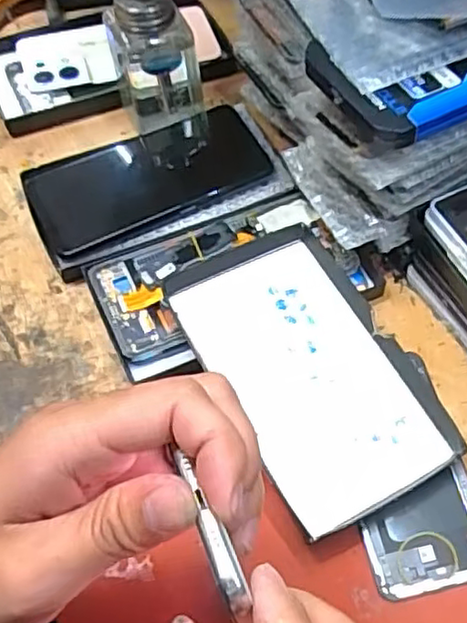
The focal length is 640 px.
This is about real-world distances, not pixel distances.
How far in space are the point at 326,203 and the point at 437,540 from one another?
222 mm

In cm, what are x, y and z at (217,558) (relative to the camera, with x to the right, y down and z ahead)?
(-0.4, 7.7, 19.1)

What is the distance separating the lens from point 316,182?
433 millimetres

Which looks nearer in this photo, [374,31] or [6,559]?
[6,559]

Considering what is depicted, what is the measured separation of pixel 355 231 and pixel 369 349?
0.079 meters

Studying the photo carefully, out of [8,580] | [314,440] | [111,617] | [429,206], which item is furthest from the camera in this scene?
[429,206]

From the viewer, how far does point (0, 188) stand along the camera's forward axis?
49.6 cm

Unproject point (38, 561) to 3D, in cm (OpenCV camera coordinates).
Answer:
(-6.0, 7.9, 20.0)

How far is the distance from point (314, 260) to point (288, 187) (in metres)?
0.075

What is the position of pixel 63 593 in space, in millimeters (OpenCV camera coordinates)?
(-53, 90, 202)

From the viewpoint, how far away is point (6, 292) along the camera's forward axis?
0.442 m

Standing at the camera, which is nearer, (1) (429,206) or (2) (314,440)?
(2) (314,440)

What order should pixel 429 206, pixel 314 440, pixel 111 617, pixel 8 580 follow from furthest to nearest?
pixel 429 206 > pixel 314 440 > pixel 111 617 > pixel 8 580

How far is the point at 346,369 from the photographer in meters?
0.374

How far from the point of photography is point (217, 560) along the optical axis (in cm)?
19.1

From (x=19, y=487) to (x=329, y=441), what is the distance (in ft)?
0.627

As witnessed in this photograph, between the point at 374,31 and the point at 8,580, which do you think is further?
the point at 374,31

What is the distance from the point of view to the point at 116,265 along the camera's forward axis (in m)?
0.431

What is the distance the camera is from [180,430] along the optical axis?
205 mm

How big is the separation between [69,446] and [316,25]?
280mm

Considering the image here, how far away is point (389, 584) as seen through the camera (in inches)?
12.17

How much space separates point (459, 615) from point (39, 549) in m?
0.213

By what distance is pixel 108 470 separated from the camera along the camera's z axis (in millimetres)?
213
